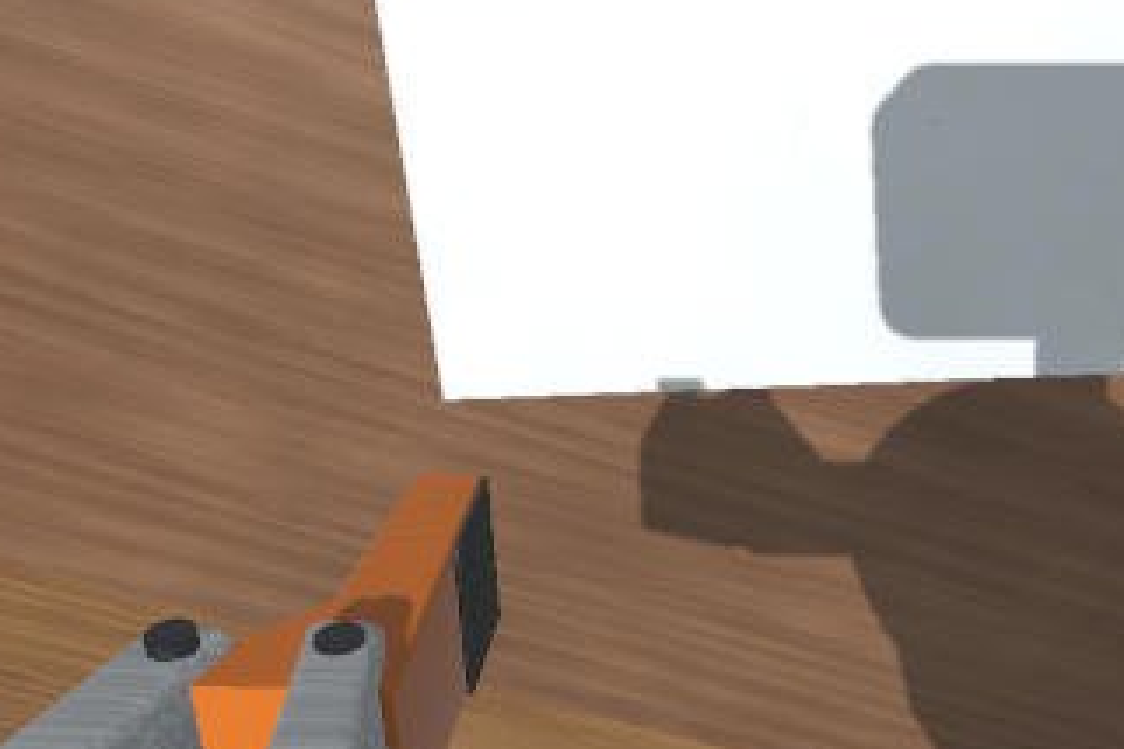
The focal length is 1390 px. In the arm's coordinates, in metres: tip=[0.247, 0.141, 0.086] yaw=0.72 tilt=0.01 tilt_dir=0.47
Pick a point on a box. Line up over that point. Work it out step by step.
Box: pixel (863, 138)
Spot straight below the gripper: (830, 227)
Offset right in the picture ≈ 0.005 m
Offset up in the picture ≈ 0.017 m
Picture right, in the arm's axes = (cos(yaw), sin(yaw)) = (cos(0.72), sin(0.72)) = (0.752, 0.659)
Picture up, in the arm's axes = (-sin(yaw), cos(yaw)) = (-0.659, 0.752)
Move = offset right × picture right + offset up × picture up = 0.005 × (0.752, 0.659) + 0.017 × (-0.659, 0.752) = (-0.007, 0.016) m
Goal = tip + move = (0.247, 0.141) + (-0.007, 0.016) = (0.240, 0.157) m
Length of the move = √((-0.007)² + 0.016²) = 0.017 m
Lined up already (within 0.02 m)? 0.017 < 0.02, so yes
